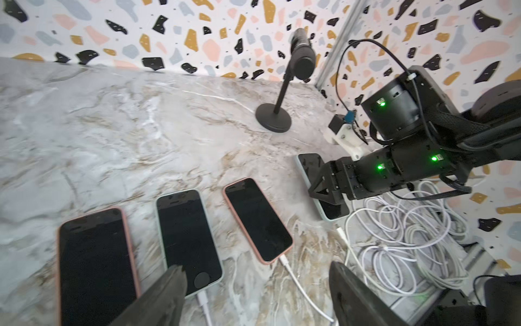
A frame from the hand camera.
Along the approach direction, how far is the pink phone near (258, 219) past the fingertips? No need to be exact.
About 19 cm, forward only.
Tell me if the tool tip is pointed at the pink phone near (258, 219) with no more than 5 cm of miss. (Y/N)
N
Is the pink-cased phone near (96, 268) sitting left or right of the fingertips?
I'd say left.
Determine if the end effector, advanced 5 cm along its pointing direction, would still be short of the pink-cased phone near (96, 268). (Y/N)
Y
